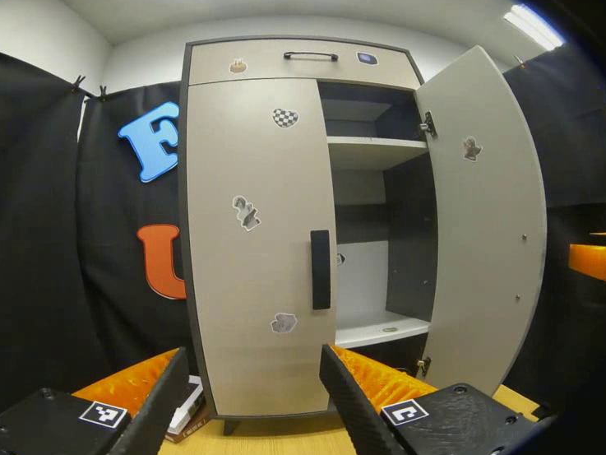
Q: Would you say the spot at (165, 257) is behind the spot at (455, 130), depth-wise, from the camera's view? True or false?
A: True.
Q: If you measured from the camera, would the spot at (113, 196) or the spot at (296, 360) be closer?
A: spot at (296, 360)
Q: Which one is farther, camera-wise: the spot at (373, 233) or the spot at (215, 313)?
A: spot at (373, 233)
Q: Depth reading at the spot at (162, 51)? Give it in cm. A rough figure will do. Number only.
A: 113
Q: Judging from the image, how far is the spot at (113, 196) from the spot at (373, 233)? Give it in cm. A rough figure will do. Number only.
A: 93
